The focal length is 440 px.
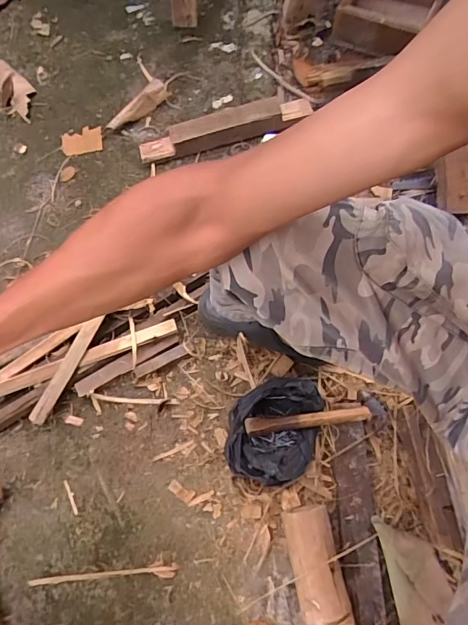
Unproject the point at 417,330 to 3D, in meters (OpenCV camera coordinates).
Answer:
(0.176, 0.018, 0.425)

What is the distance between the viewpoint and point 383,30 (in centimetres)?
117.6

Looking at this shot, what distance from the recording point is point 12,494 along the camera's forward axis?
2.645ft

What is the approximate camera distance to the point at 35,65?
116.0cm

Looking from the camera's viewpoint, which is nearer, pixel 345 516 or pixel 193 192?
pixel 193 192

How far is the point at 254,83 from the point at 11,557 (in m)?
1.16

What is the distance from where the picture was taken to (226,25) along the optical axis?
3.993ft

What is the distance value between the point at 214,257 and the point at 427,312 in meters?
0.21

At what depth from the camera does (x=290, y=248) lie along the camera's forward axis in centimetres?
37.7

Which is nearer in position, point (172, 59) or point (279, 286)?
point (279, 286)

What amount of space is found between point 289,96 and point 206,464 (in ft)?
2.98

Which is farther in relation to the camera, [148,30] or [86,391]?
[148,30]

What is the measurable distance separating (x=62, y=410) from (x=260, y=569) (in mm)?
457

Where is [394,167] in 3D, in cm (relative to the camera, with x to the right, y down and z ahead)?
(9.8, -8.8, 26.9)

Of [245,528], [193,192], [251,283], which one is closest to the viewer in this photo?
[193,192]

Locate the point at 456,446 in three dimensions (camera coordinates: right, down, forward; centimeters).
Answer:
(25.5, 15.3, 50.7)

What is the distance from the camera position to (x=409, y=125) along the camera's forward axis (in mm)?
252

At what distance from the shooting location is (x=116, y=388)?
860mm

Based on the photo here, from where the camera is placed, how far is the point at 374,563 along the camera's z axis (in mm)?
723

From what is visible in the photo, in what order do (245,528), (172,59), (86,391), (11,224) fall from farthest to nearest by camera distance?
(172,59) → (11,224) → (86,391) → (245,528)

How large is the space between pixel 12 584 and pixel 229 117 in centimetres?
100.8

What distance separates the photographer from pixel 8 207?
1.02 m

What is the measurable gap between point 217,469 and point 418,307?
0.53m
